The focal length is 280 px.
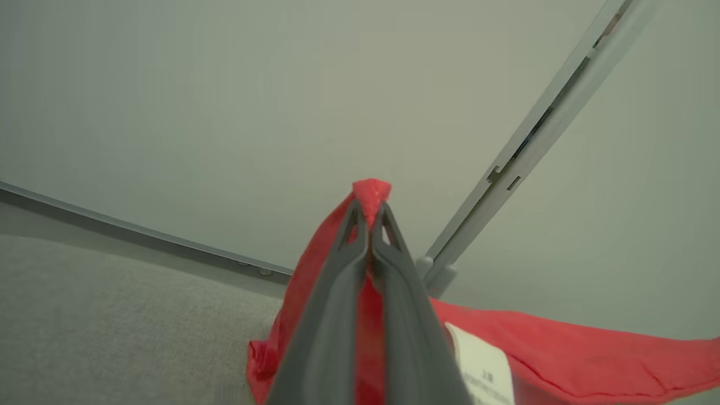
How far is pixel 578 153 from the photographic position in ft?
1.72

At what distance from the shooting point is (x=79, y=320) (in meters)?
0.20

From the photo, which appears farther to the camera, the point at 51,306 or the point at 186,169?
the point at 186,169

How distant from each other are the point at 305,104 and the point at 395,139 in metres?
0.17

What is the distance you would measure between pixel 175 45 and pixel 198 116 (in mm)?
112

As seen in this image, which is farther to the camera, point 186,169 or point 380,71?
point 186,169

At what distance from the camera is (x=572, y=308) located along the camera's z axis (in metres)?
0.73

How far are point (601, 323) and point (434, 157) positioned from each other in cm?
69.9

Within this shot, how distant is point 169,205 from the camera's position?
560 millimetres

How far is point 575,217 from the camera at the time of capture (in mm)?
593

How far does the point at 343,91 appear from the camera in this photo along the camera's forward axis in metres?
0.47

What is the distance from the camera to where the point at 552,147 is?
0.52m

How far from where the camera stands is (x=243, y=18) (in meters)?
0.41

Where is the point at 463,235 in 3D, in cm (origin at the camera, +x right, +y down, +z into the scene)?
(22.7, 7.2, 62.0)

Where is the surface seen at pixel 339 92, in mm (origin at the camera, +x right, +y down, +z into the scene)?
(-34, -185, 467)

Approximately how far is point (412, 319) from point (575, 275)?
804mm

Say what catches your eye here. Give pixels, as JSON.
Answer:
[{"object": "garment", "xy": [569, 360]}]

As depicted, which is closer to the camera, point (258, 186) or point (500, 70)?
point (500, 70)
